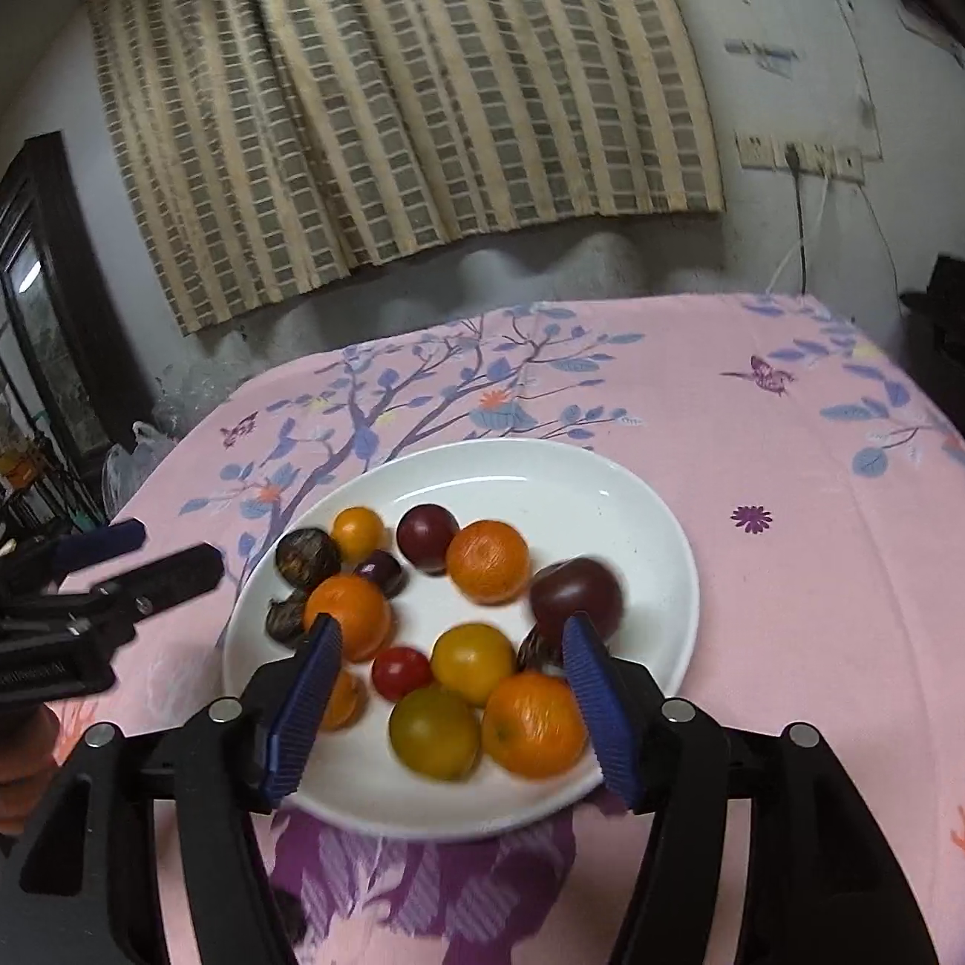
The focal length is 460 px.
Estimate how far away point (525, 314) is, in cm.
54.4
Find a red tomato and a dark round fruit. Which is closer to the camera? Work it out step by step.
Red tomato: pixel (399, 668), depth ≈ 19.6 cm
Dark round fruit: pixel (424, 534), depth ≈ 25.9 cm
Compare the depths: 19.6 < 25.9
Closer: red tomato
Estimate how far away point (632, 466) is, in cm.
30.4
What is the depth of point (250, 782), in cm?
5.5
